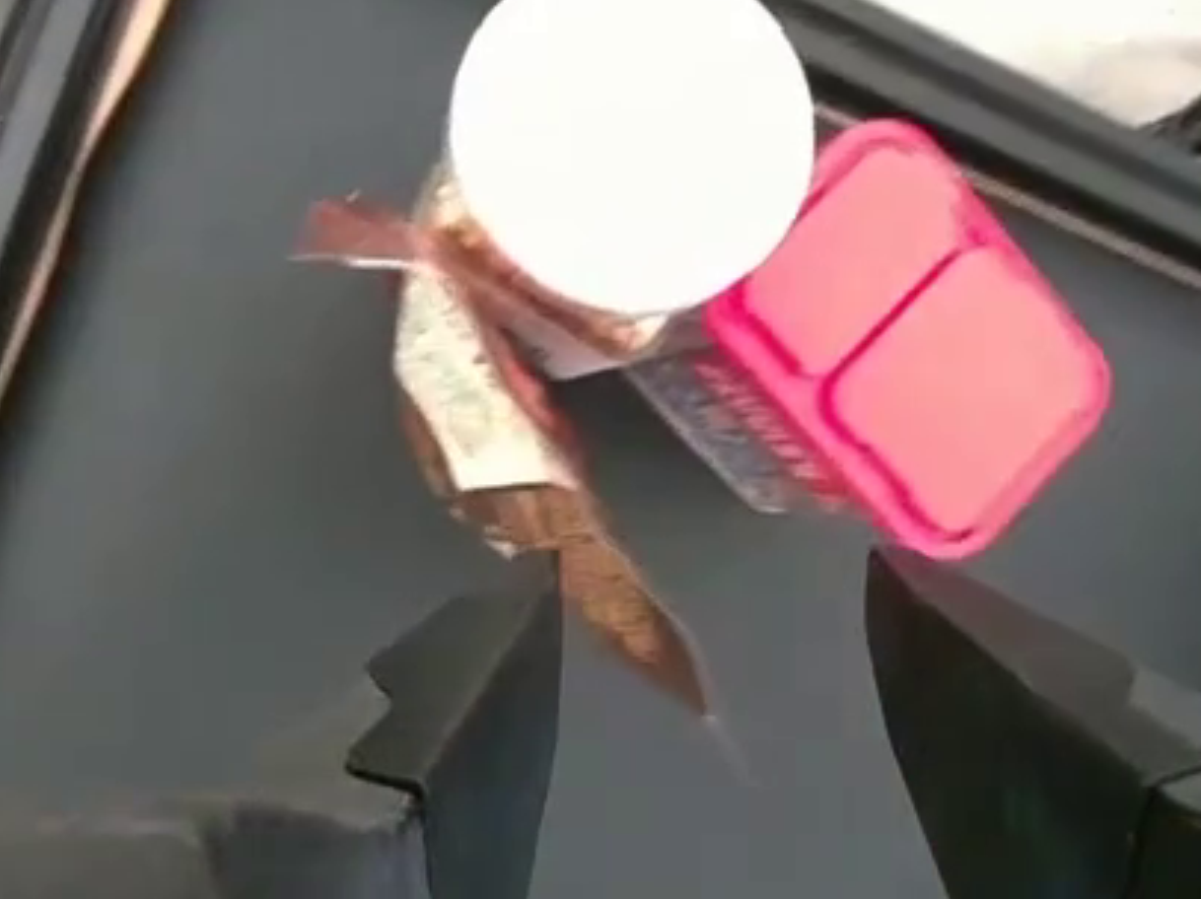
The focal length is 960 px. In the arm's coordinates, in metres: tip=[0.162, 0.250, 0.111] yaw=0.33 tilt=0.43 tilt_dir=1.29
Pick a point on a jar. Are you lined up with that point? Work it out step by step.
Jar: at (631, 131)
Going straight down, the gripper lands at: (528, 511)
Offset right in the image: about -0.003 m
Offset up in the image: about 0.059 m
Image right, in the arm's axes = (cos(yaw), sin(yaw)) = (cos(0.33), sin(0.33)) = (0.946, 0.324)
Image up, in the arm's axes = (-sin(yaw), cos(yaw)) = (-0.324, 0.946)
Move = offset right * image right + offset up * image up = -0.003 * (0.946, 0.324) + 0.059 * (-0.324, 0.946) = (-0.022, 0.055) m
Goal = tip + move = (0.162, 0.250) + (-0.022, 0.055) = (0.140, 0.305) m
Distance to move = sqrt((-0.022)^2 + 0.055^2) = 0.059 m
Lined up (within 0.02 m)? 0.059 >= 0.02, so no
